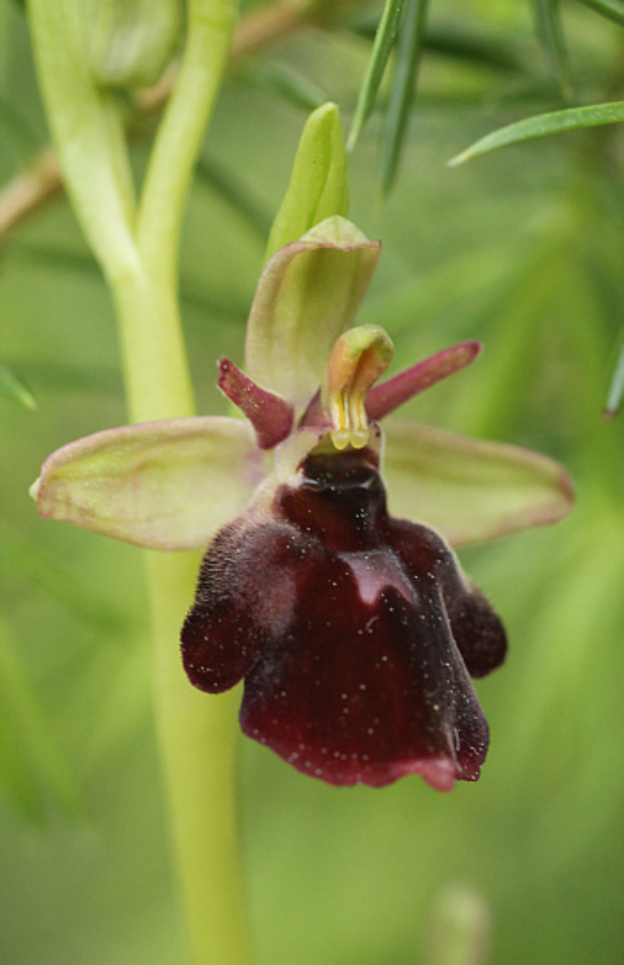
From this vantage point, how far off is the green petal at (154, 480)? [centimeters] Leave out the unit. 7.3
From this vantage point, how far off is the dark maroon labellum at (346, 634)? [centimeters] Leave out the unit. 7.0
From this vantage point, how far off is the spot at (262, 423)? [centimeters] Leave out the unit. 7.5
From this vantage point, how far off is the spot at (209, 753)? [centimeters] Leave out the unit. 7.7
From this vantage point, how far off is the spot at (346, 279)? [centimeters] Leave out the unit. 7.6
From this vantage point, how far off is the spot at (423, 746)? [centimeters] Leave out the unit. 6.7
